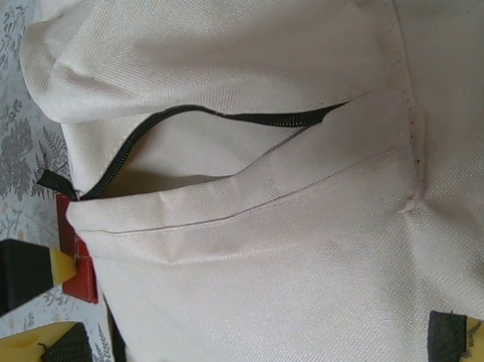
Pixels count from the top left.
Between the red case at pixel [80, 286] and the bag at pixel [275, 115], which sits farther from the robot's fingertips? the red case
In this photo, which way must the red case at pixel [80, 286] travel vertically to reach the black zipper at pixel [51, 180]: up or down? up
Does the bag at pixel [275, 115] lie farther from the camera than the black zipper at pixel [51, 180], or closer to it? closer
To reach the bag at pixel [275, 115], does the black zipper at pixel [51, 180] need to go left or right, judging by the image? right
